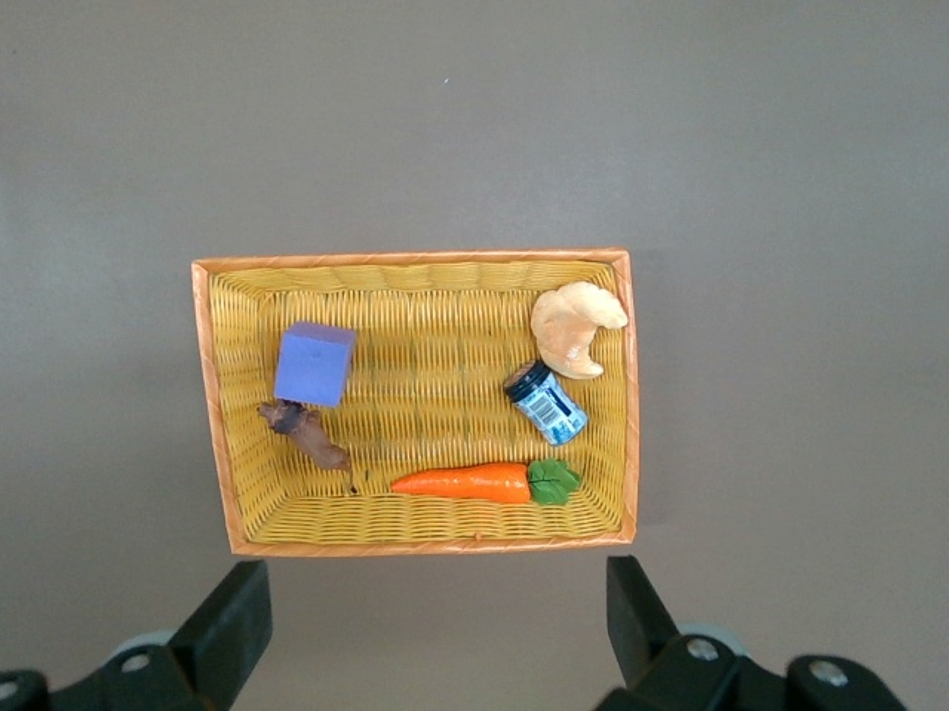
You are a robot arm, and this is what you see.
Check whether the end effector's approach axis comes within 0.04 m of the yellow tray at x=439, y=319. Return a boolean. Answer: False
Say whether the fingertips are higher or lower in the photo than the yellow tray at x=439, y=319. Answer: Lower
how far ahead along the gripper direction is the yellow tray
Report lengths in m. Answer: 0.423
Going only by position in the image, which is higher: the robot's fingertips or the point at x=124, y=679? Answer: The robot's fingertips
